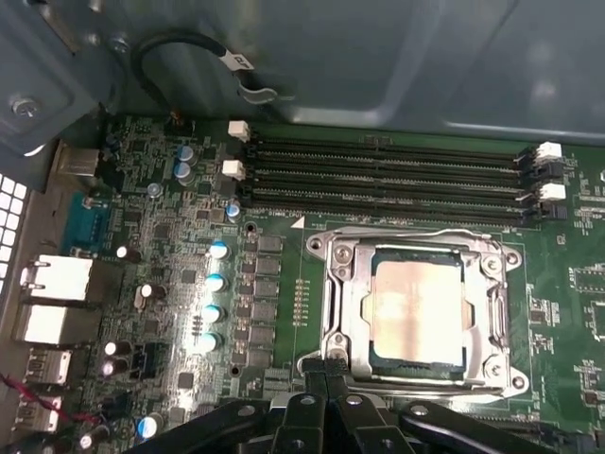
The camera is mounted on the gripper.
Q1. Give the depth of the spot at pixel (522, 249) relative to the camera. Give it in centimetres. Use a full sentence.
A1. The spot at pixel (522, 249) appears at a camera distance of 18.3 cm.

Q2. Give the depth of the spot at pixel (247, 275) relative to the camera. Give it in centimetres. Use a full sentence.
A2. The spot at pixel (247, 275) appears at a camera distance of 17.9 cm.

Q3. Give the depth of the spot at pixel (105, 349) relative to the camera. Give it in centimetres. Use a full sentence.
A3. The spot at pixel (105, 349) appears at a camera distance of 17.1 cm.

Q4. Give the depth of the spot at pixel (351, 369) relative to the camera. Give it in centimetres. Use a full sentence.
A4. The spot at pixel (351, 369) appears at a camera distance of 16.5 cm.

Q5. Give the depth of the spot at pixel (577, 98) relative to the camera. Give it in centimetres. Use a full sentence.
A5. The spot at pixel (577, 98) appears at a camera distance of 16.3 cm.

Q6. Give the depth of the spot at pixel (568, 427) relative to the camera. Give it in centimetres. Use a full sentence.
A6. The spot at pixel (568, 427) appears at a camera distance of 16.5 cm.

